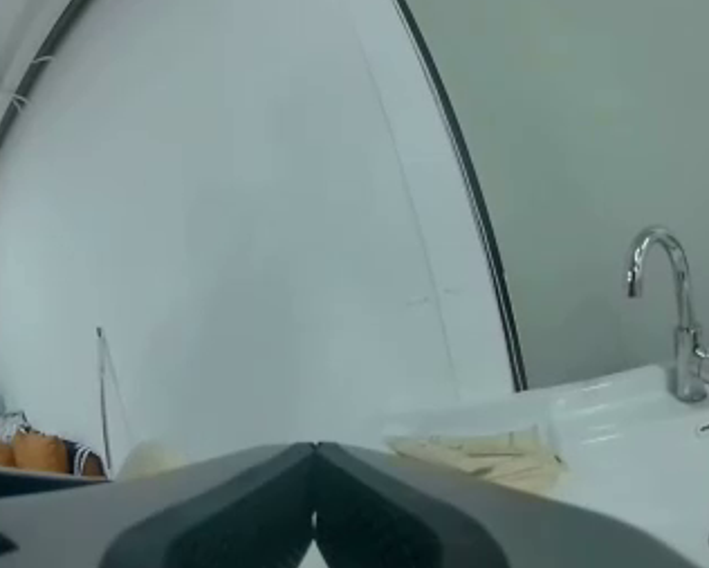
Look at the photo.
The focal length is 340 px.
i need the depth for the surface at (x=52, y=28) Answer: 113.5 centimeters
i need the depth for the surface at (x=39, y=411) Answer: 141.9 centimeters
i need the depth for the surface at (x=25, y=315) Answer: 141.1 centimeters
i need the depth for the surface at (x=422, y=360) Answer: 59.6 centimeters
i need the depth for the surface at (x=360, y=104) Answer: 61.7 centimeters
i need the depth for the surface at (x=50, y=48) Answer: 125.9 centimeters
